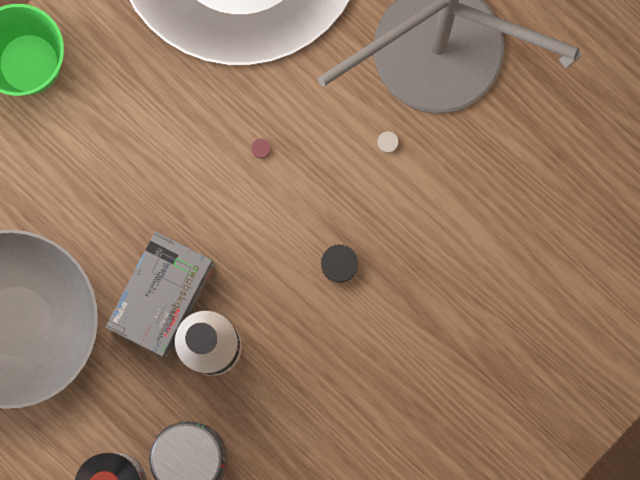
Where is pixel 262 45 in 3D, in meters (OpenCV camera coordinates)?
(-0.059, -0.199, 2.892)

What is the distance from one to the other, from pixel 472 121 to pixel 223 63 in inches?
10.33

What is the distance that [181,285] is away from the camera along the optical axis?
9.238 feet

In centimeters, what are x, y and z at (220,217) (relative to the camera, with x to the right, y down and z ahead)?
(-10.2, -2.3, 289.5)

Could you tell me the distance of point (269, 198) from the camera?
2896 millimetres

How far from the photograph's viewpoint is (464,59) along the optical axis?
9.484 feet

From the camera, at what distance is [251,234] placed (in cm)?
289.4

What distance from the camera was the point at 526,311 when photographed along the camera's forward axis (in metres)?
2.886

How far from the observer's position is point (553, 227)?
2892 mm

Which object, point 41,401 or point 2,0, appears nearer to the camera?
point 41,401

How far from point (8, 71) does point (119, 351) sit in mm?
310

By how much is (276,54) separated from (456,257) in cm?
27.8

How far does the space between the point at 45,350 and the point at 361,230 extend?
345 mm

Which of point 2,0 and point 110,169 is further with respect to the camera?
point 2,0

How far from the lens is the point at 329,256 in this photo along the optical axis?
2863mm

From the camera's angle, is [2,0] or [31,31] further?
[2,0]

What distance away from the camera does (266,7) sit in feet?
9.535
